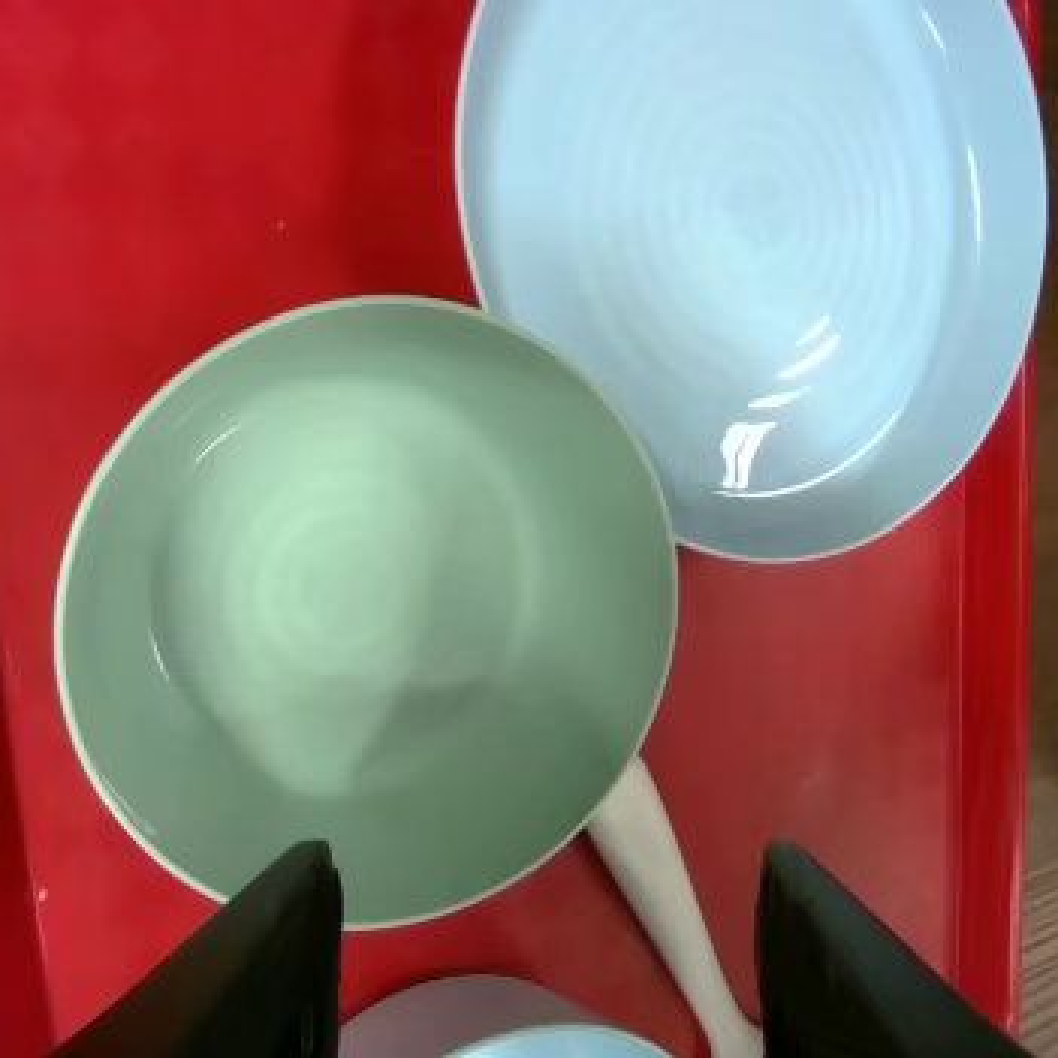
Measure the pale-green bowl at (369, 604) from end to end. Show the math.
Actual size: about 12.0 cm
Edges: (367, 299), (367, 926)
Size in pixels = 926 - 299 = 627 px
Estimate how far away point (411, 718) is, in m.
0.232
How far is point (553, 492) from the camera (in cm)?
22.4
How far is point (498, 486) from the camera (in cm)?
23.3
